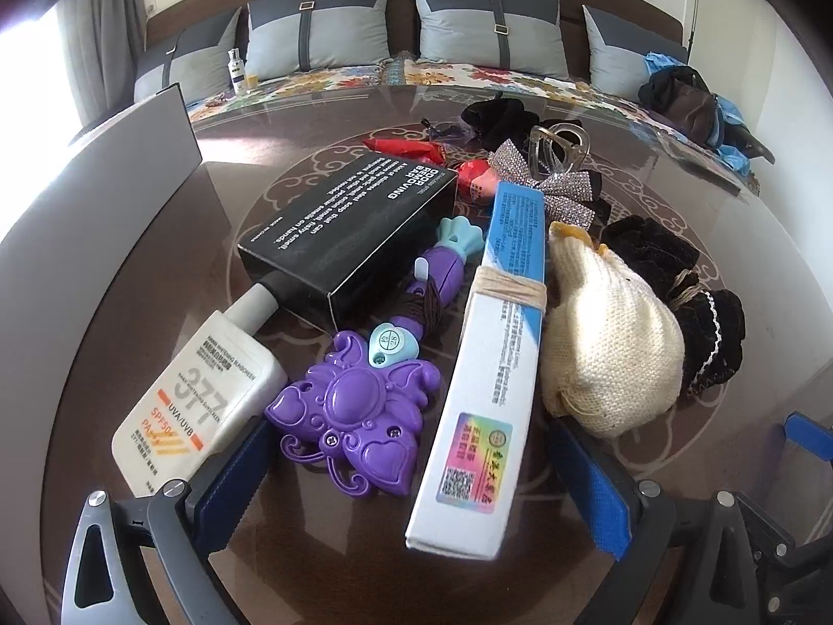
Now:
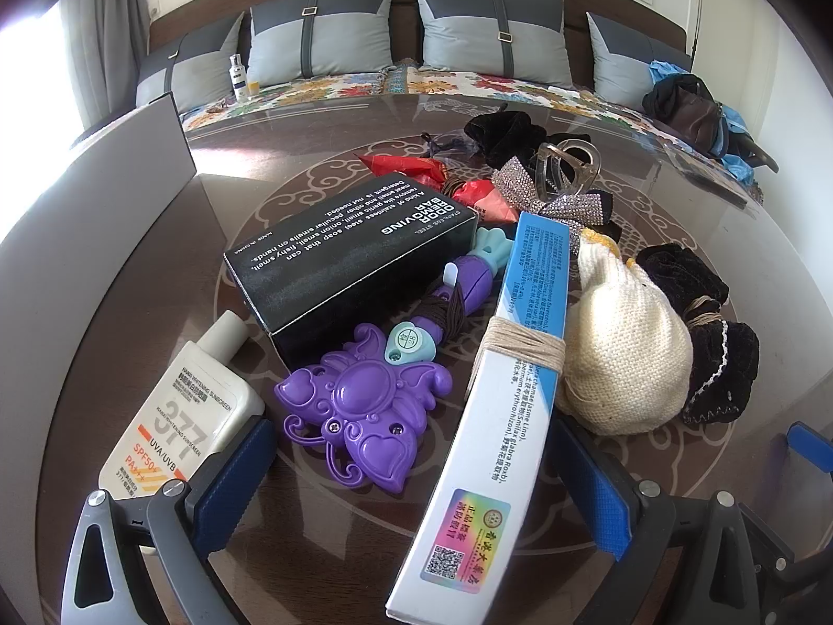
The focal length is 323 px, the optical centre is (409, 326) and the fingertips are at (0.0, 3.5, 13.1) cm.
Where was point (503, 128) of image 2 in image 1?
[497, 113]
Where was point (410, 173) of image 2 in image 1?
[411, 155]
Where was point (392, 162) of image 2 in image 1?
[394, 145]
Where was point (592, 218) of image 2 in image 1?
[582, 195]
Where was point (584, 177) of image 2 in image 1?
[573, 157]
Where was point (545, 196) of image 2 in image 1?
[537, 176]
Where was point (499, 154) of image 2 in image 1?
[494, 137]
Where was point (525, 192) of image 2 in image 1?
[519, 171]
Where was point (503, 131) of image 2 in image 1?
[497, 116]
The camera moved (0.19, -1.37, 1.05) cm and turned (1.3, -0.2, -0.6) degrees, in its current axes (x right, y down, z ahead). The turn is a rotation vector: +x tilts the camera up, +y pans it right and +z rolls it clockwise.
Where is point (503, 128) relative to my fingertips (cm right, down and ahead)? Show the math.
Match in image 1: (497, 113)
Lens distortion: too large to triangulate
Estimated depth ≈ 19.0 cm
Right of the camera ≈ 6.6 cm
Down from the camera ≈ -14.0 cm
From the fingertips = (right, down, depth) - fingertips = (6.6, -14.0, 19.0) - (0.0, 3.5, 13.1) = (6.6, -17.5, 5.9) cm
If I closed now, would that point be between the fingertips? no
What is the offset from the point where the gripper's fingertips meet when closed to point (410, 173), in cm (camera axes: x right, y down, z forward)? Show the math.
Match in image 1: (411, 155)
Lens distortion: too large to triangulate
Estimated depth ≈ 18.3 cm
Right of the camera ≈ 0.0 cm
Down from the camera ≈ -9.4 cm
From the fingertips = (right, down, depth) - fingertips = (0.0, -9.4, 18.3) - (0.0, 3.5, 13.1) = (0.0, -12.9, 5.2) cm
If I closed now, would that point be between the fingertips? no
